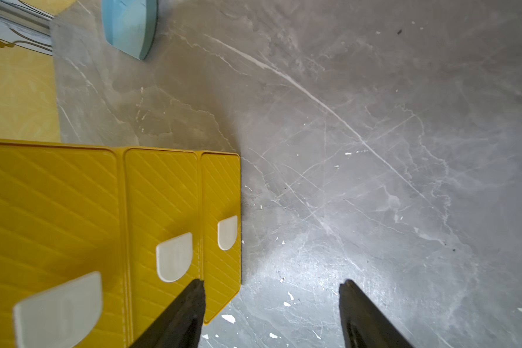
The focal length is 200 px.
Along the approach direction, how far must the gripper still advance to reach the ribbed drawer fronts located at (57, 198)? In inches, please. 1.5 inches
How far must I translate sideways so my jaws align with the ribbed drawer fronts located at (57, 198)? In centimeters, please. 12.8 centimeters left
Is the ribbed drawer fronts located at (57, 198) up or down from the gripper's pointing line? up
